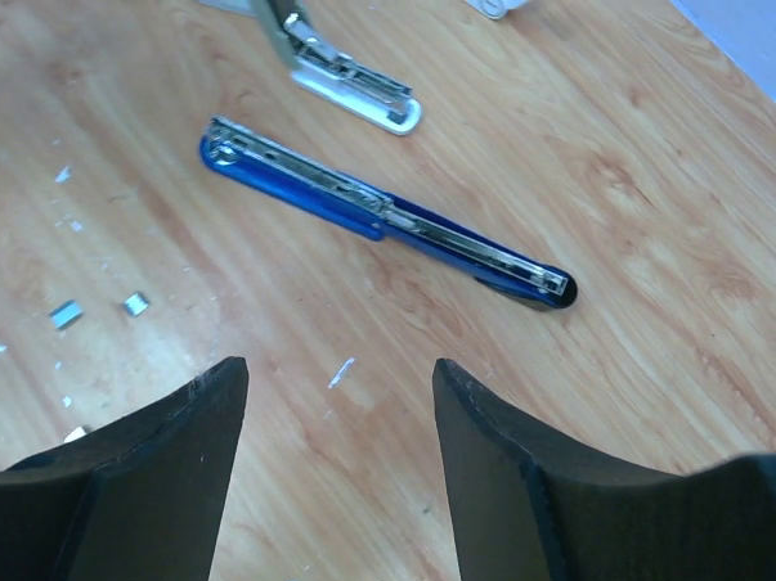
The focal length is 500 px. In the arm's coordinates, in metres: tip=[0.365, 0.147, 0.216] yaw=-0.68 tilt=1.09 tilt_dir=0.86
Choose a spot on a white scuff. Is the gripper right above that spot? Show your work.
White scuff: at (345, 366)
Spot straight below the gripper: (332, 398)
Error right in the image ≈ 0.009 m
Error up in the image ≈ 0.021 m
Image right, in the arm's axes = (cos(yaw), sin(yaw)) = (cos(-0.68), sin(-0.68)) = (0.778, -0.629)
Image up, in the arm's axes = (-sin(yaw), cos(yaw)) = (0.629, 0.778)
Move = error right * image right + error up * image up = 0.009 * (0.778, -0.629) + 0.021 * (0.629, 0.778) = (0.020, 0.011) m
Goal = tip + move = (0.365, 0.147) + (0.020, 0.011) = (0.385, 0.158) m
Distance to move = sqrt(0.020^2 + 0.011^2) = 0.023 m
Lined up (within 0.02 m)? 0.023 >= 0.02, so no
